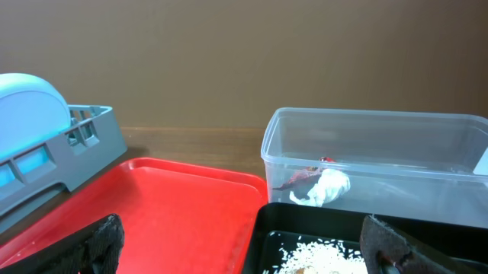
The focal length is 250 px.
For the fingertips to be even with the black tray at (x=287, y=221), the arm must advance 17.4 centimeters.
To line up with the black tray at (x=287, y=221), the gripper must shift right.
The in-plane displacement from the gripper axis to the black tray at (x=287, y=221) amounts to 5.8 centimeters right and 16.2 centimeters down.
